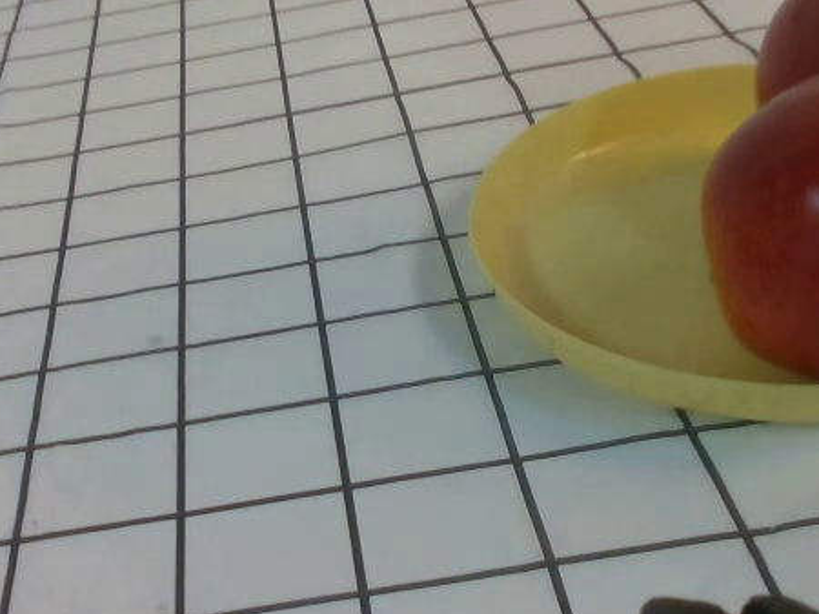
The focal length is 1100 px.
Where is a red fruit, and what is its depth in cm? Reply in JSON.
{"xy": [798, 186], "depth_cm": 26.9}
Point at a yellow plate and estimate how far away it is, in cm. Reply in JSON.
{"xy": [586, 219], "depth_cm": 38.9}
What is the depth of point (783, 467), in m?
0.296
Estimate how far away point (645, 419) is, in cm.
31.7
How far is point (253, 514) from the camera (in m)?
0.313
